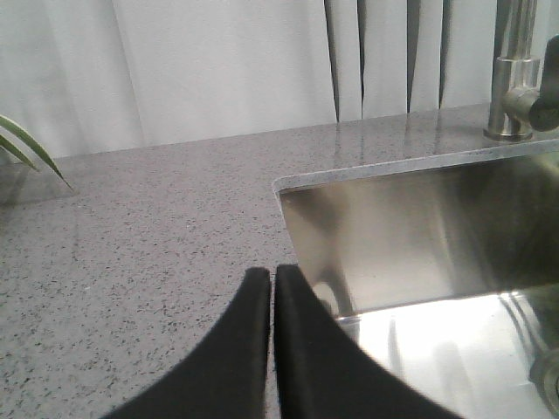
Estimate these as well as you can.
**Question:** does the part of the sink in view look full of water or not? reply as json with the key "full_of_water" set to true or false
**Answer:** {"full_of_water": false}

**Question:** Find the difference in distance from the camera, point (x=244, y=109) versus the countertop at (x=132, y=228).
**Answer:** 0.236 meters

**Question:** Tell me which of point (x=410, y=174) and point (x=448, y=73) sits nearer to the lens.
**Answer:** point (x=410, y=174)

**Question:** What depth would a depth sensor at the camera report for point (x=424, y=300)?
**Answer:** 0.580 meters

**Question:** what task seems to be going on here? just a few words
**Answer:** not clear, maybe something at the sink

**Question:** the depth at point (x=112, y=298)?
**Answer:** 0.302 meters

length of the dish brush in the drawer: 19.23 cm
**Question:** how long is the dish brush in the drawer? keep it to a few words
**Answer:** 19.23 cm

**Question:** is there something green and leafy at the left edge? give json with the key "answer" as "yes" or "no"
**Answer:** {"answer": "yes"}

